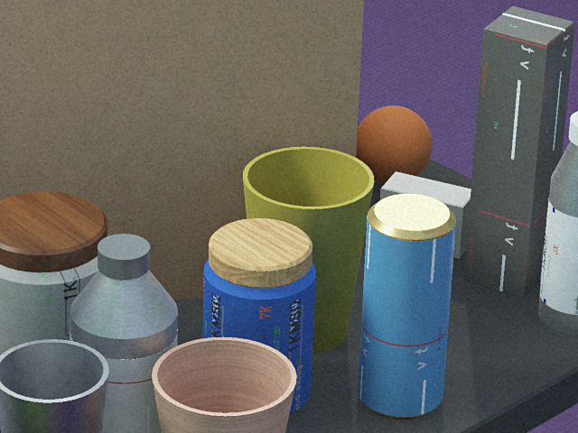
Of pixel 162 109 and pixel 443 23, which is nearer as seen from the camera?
pixel 162 109

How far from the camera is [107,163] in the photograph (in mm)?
1546

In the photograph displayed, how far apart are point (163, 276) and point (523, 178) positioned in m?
0.245

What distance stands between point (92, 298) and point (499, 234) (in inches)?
13.31

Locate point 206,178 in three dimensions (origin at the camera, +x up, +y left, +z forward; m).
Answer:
(0.025, 0.053, 1.558)

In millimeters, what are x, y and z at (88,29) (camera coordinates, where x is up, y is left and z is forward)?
(117, 124, 1499)

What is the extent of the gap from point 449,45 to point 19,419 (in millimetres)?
2887

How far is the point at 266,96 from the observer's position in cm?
153.4

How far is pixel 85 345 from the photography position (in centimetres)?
136.7

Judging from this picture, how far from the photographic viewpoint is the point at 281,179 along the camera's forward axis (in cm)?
155.3

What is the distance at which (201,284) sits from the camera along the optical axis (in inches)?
62.88

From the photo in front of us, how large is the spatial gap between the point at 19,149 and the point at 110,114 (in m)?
0.063

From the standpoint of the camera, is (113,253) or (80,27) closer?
(113,253)

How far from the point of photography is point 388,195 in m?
1.658

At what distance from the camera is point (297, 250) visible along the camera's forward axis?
143.9 centimetres

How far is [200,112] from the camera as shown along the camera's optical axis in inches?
60.42
